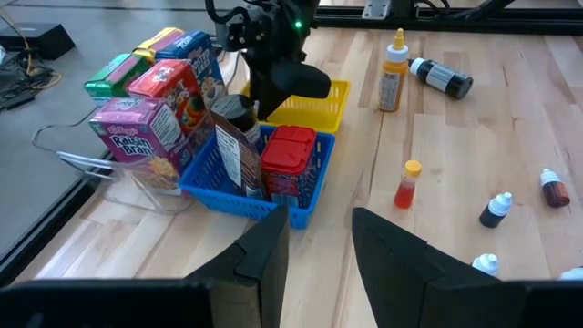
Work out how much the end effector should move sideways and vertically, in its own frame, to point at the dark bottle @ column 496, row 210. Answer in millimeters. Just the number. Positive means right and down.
[193, 86]
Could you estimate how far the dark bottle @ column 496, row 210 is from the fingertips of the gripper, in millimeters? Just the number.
268
